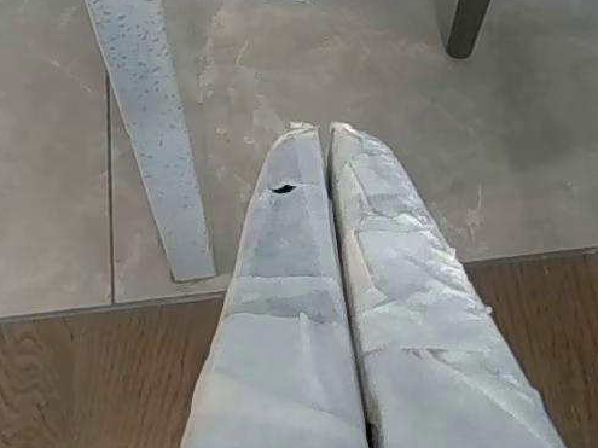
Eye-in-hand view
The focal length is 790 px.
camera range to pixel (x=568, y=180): 83 centimeters.
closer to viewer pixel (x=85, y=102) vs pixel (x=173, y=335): Pixel (x=173, y=335).
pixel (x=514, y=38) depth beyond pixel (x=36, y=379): 20 centimeters.
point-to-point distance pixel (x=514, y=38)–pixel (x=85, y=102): 49 centimeters.
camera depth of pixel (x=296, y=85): 88 centimeters.
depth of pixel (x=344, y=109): 87 centimeters.
